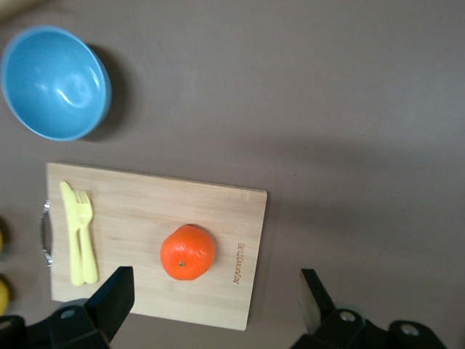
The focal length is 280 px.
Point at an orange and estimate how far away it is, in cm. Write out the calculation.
Pixel: (188, 251)
Opposite edges: (166, 272), (210, 234)
Apparent span = √((210 - 166)² + (272 - 234)²) = 58 px
Real span ≈ 7.9 cm
Depth = focal length · real span / apparent span = 280 · 7.9 / 58 = 38.1 cm
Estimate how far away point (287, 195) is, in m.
0.419
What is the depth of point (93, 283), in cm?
45.2
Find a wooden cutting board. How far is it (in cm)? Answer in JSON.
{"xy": [145, 211], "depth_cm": 42.3}
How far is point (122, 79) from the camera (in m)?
0.395
